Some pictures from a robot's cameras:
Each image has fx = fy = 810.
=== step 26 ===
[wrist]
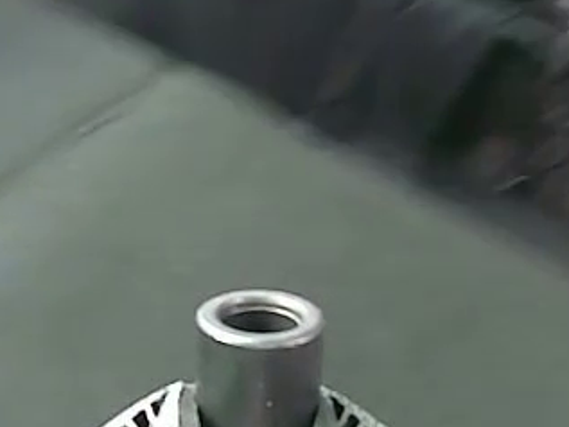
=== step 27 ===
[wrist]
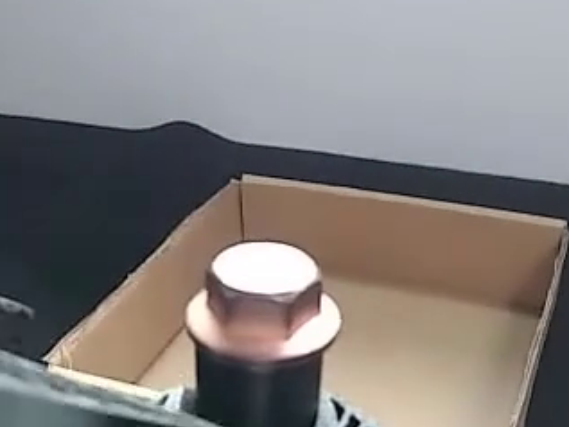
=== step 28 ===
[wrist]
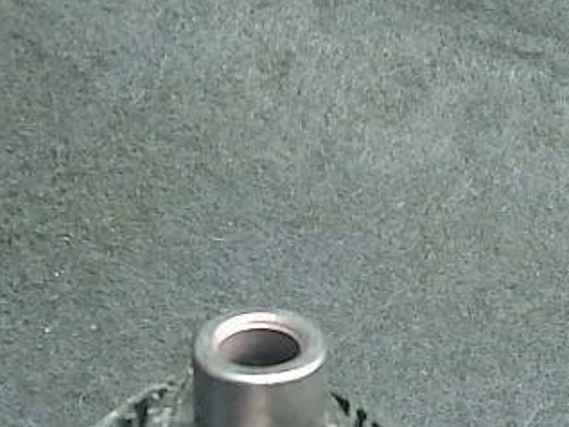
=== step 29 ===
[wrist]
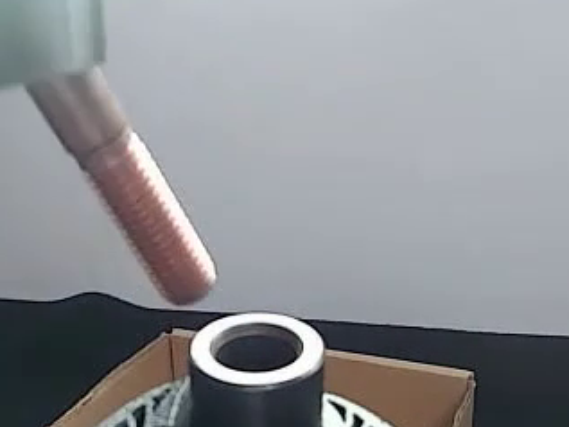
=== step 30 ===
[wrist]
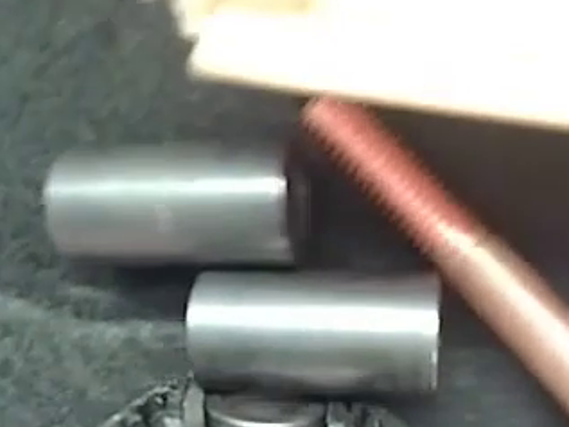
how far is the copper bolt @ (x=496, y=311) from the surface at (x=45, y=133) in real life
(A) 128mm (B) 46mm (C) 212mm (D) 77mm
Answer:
D
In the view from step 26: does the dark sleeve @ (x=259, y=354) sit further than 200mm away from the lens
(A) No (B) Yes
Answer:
A
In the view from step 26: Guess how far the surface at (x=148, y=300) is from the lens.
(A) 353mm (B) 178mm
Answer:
A
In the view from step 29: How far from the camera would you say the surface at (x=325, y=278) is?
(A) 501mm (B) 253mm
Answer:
A
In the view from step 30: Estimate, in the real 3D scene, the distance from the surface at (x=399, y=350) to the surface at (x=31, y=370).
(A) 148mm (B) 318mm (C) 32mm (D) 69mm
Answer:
D
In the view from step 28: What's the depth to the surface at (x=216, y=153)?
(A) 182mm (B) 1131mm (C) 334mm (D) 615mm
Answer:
A
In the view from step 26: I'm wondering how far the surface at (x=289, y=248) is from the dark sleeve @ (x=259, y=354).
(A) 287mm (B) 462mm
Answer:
A
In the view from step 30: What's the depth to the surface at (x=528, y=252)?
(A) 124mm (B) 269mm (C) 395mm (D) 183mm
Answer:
A
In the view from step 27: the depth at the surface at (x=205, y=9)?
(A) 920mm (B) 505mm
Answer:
B
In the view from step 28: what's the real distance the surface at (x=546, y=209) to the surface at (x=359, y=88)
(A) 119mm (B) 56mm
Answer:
B
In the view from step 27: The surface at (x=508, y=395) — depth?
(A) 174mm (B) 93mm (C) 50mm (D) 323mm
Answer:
D
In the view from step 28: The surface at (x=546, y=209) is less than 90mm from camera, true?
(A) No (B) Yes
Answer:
A
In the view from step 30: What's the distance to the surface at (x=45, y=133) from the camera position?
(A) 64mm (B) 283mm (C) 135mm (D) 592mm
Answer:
C
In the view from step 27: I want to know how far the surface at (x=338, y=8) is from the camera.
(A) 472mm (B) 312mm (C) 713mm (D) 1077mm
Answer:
A
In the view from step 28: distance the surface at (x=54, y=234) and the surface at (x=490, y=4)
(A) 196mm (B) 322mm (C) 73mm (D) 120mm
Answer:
D
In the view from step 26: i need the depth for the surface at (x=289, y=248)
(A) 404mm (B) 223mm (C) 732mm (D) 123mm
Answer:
A
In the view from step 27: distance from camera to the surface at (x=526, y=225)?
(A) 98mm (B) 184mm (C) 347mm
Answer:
C
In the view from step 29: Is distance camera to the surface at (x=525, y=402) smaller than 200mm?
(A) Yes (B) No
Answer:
B
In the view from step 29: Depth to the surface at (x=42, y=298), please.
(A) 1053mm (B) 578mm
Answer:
B
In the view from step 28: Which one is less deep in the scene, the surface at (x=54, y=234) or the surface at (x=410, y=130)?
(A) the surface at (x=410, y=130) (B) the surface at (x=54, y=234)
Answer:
B
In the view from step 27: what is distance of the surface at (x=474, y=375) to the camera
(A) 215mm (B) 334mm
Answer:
B
